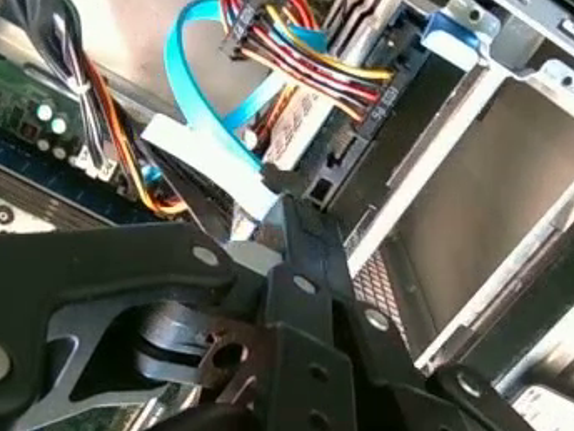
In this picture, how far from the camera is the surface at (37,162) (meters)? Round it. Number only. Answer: 0.35
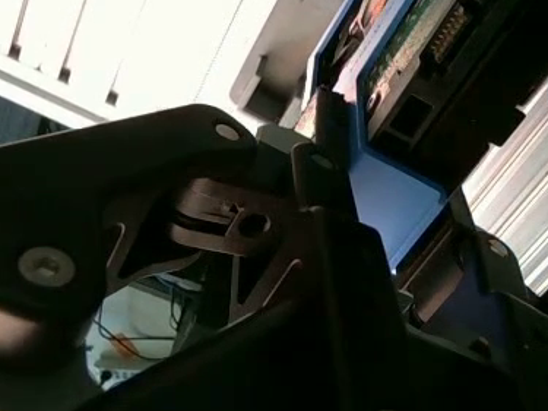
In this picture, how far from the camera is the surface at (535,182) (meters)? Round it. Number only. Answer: 0.48
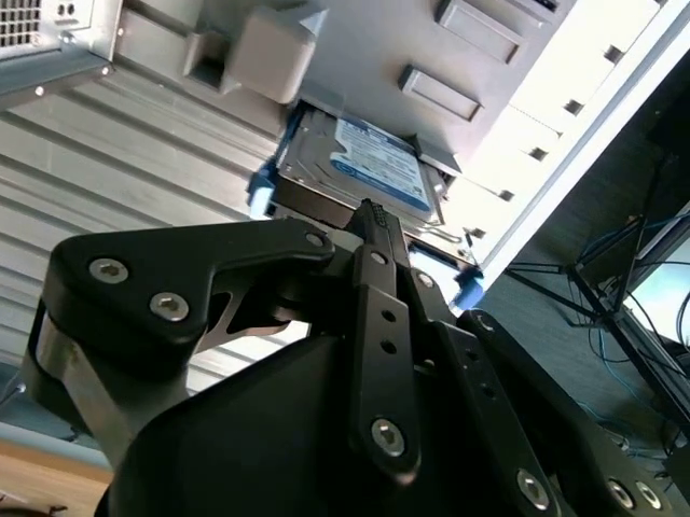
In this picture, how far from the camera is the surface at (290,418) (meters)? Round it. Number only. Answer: 0.07
